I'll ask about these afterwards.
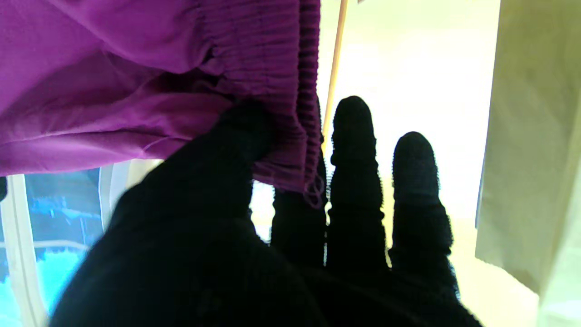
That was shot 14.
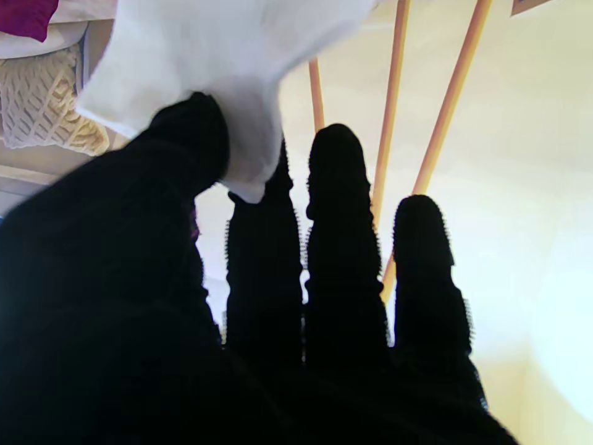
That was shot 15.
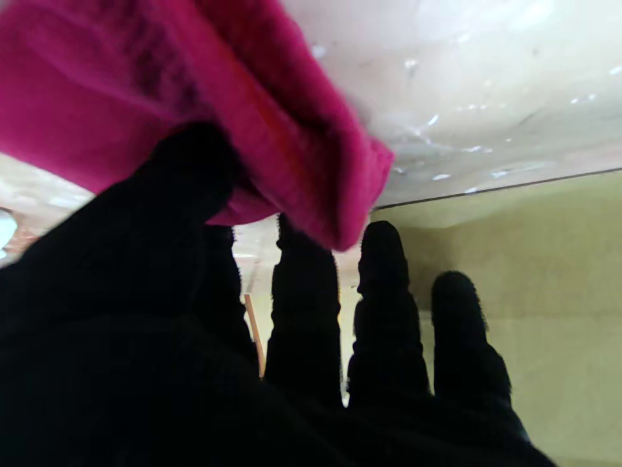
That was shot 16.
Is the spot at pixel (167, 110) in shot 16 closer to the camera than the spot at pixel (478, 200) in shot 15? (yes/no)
yes
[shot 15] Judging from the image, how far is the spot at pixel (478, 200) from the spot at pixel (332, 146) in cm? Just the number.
25.9
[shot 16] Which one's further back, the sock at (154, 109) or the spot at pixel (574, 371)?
spot at pixel (574, 371)
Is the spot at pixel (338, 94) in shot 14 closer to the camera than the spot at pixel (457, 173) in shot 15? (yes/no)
no
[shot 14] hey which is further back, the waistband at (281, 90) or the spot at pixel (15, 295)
spot at pixel (15, 295)
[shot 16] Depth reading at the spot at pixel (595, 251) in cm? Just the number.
13.7
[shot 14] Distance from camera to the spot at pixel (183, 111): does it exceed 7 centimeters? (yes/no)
yes
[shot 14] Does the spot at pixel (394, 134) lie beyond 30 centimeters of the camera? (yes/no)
yes
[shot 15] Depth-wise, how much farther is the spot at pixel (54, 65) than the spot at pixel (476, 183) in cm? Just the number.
15.2
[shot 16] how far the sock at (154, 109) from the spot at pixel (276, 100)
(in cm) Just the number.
3.4
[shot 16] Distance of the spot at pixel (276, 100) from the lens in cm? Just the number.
8.8
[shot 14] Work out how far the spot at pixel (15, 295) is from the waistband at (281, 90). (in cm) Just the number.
97.2
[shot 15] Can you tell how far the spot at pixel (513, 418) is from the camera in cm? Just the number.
35.7
